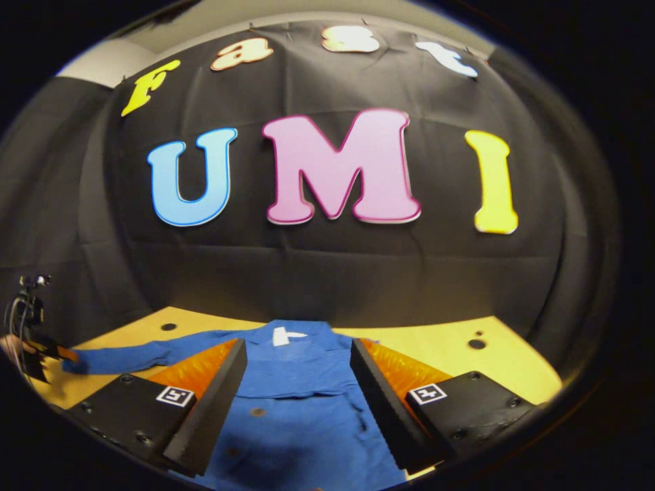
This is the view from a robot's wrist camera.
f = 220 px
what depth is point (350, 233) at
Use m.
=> 0.491
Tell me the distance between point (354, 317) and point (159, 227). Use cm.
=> 64.8
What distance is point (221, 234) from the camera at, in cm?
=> 51.9
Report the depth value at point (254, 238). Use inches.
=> 20.4
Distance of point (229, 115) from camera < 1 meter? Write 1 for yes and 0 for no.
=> 1
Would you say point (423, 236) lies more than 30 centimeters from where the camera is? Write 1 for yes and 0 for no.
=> 1
